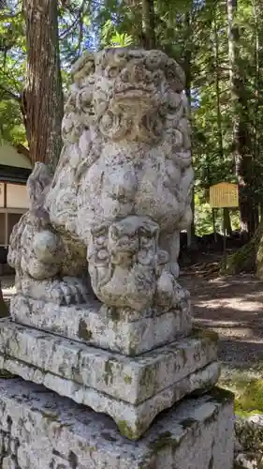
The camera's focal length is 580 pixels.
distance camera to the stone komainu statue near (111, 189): 2.0 meters
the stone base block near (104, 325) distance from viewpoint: 1.9 meters
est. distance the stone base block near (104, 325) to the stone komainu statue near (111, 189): 0.5 meters
